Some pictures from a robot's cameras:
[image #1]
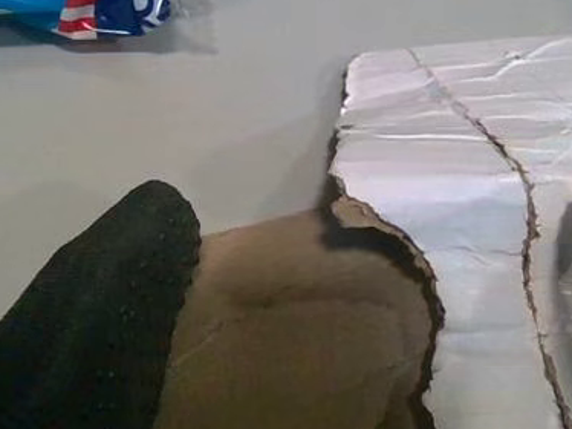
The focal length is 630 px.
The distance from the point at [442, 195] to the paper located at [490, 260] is 1.4 centimetres.
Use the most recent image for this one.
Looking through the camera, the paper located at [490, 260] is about 10.3 centimetres away.
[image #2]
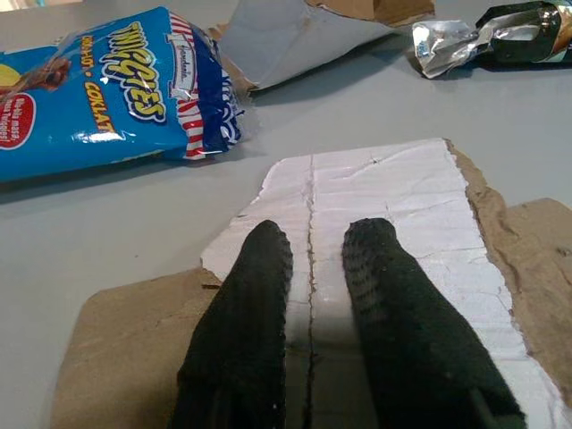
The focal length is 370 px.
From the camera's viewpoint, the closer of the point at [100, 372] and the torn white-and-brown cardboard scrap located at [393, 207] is the point at [100, 372].
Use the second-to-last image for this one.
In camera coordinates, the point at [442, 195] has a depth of 10.8 centimetres.
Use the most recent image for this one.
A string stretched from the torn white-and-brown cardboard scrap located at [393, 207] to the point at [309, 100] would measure 10.0 centimetres.
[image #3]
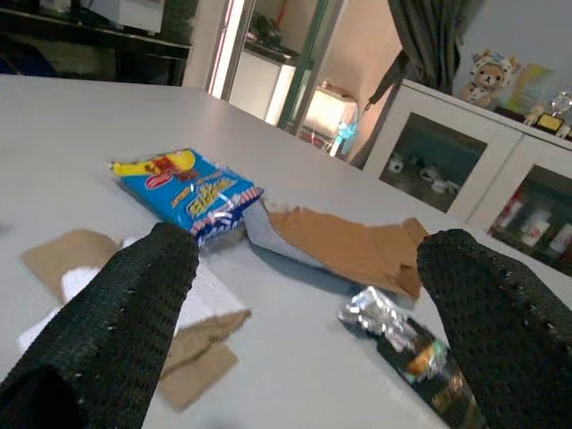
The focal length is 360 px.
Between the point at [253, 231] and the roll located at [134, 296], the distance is 26.9 centimetres.
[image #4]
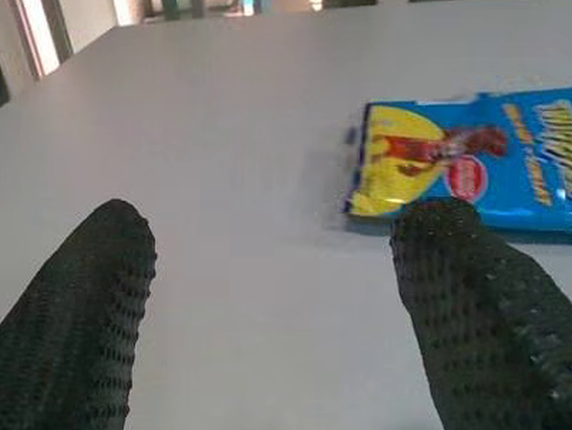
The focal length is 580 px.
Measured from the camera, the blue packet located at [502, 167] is 28.4 centimetres away.
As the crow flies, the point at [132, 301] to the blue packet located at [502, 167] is 23.6 centimetres.
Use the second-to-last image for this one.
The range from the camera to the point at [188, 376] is 21.5 centimetres.
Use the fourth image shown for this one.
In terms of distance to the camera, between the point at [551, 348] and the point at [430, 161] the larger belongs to the point at [430, 161].
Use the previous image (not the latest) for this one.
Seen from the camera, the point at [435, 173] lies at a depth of 108.6 centimetres.
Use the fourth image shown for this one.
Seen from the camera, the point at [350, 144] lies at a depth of 38.2 centimetres.
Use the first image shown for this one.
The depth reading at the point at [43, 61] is 14.2 centimetres.
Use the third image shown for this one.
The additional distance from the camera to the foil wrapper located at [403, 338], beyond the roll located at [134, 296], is 20.7 centimetres.
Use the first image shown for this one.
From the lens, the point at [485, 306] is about 9.9 centimetres away.
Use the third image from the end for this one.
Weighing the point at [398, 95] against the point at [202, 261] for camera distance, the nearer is the point at [202, 261].
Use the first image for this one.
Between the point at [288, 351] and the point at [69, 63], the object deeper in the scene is the point at [69, 63].
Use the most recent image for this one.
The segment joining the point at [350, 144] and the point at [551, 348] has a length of 32.2 centimetres.
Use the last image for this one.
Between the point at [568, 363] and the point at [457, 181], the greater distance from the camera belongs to the point at [457, 181].
